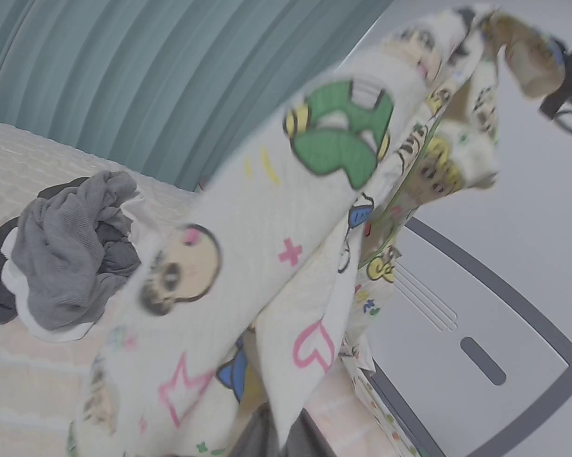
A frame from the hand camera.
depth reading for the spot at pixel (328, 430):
33 centimeters
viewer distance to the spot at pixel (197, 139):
140 centimeters
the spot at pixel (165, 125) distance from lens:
124 centimeters
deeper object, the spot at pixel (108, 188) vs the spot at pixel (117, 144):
the spot at pixel (117, 144)
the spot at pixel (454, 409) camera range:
42 centimeters
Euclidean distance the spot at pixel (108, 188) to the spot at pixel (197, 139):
111 centimeters
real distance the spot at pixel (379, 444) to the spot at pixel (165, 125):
160 centimeters
